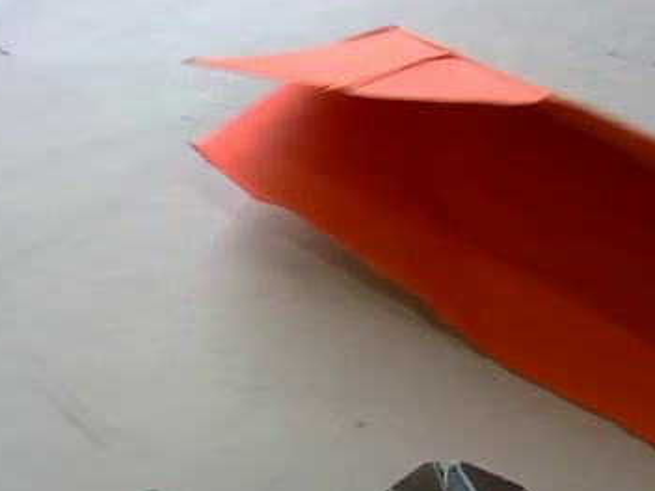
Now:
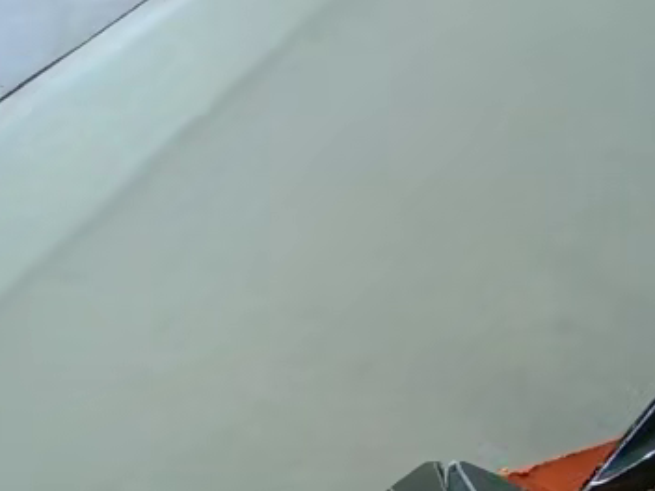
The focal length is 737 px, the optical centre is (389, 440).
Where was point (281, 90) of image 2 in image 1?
out of view
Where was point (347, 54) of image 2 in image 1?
out of view
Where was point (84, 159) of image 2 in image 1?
out of view
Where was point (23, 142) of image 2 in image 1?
out of view
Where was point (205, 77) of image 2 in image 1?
out of view
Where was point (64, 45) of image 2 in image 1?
out of view
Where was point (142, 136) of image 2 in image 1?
out of view
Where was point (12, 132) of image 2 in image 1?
out of view
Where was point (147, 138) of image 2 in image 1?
out of view
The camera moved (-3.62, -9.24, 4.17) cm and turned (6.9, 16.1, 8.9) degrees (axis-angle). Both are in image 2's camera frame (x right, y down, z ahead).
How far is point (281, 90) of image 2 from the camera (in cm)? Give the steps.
Match in image 1: out of view, so can't triangulate
Estimated depth: about 23.7 cm
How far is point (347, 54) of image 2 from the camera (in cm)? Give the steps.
Match in image 1: out of view, so can't triangulate
Estimated depth: about 25.4 cm
